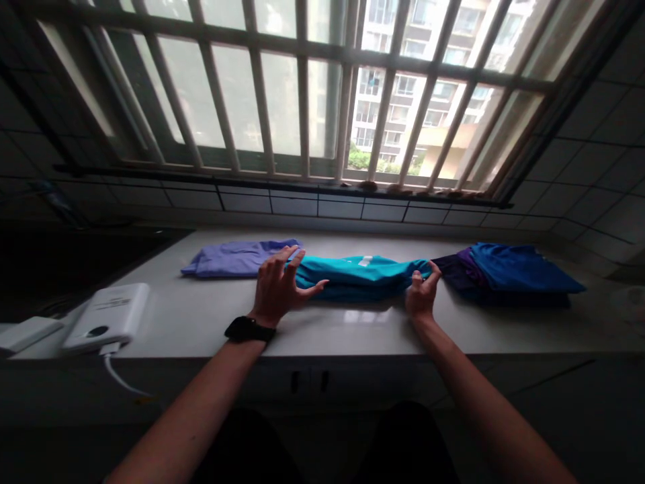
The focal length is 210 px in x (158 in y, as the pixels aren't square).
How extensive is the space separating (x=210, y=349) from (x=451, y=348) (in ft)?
1.229

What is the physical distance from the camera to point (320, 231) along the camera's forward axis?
77.0 cm

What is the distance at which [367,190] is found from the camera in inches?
26.17

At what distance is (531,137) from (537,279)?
0.518 metres

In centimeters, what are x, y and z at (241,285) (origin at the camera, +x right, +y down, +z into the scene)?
(-17.5, 12.8, 49.6)

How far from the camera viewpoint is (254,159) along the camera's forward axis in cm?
65.7

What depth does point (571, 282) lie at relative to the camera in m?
0.378

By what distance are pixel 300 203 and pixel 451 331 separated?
62.3cm

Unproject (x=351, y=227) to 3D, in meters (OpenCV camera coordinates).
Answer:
(0.105, -0.069, 0.758)

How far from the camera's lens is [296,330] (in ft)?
1.252

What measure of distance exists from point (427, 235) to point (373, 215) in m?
0.247

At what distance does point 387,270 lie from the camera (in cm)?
42.5

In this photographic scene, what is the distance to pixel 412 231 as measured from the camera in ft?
2.445

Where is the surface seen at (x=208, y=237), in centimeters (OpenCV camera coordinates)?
(-32.7, -1.6, 68.6)

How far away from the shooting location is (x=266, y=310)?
0.353 metres

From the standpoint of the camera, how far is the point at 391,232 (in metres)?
0.763

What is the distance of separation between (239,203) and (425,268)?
61.6 cm
